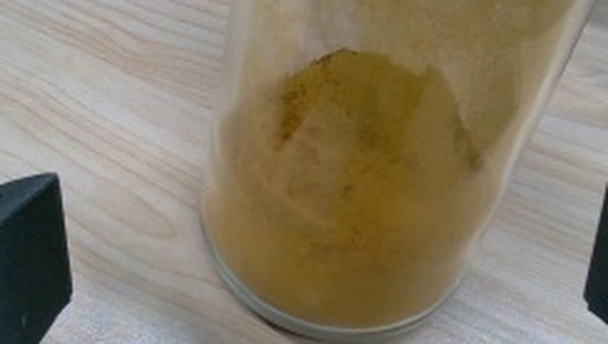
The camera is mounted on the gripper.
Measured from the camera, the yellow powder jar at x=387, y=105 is 5.9 centimetres away.
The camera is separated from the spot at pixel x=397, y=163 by 6.4 centimetres.
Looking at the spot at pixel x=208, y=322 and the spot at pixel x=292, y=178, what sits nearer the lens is the spot at pixel x=292, y=178.
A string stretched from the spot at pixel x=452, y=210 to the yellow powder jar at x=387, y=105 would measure 2.0 centimetres.
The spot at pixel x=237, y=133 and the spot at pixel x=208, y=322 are 3.6 centimetres apart.
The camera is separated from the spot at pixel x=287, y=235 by 7.7 centimetres.
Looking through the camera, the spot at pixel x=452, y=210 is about 7.1 centimetres away.
